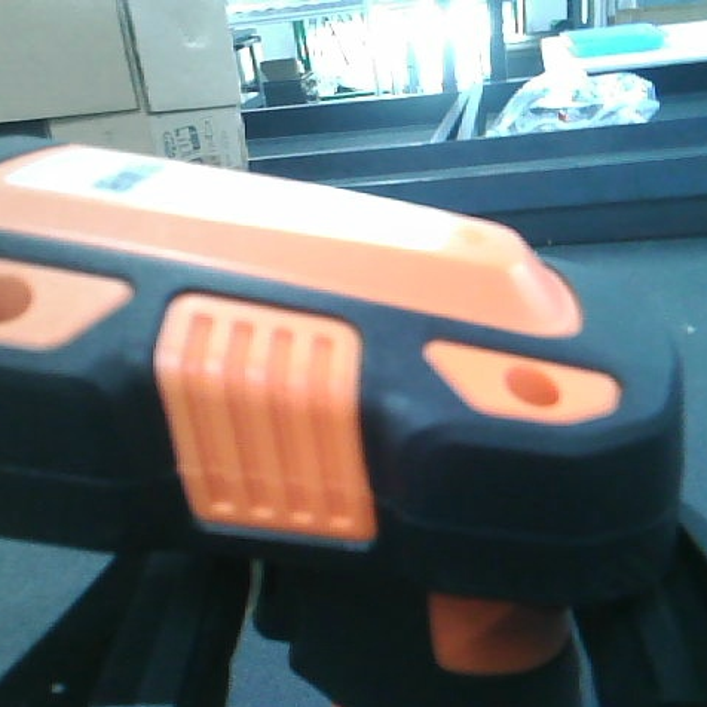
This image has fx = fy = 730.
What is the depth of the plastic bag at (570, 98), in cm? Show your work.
True size ~ 27.0 cm
Edges: (507, 105), (653, 91)
Size in the image = sqrt((653 - 507)**2 + (105 - 91)**2) = 147 px
Distance from the camera = focal length * true size / size in the image = 730 * 27.0 / 147 = 134.1 cm
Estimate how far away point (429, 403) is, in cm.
6.7
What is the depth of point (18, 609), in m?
0.386
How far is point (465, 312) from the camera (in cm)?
7.5
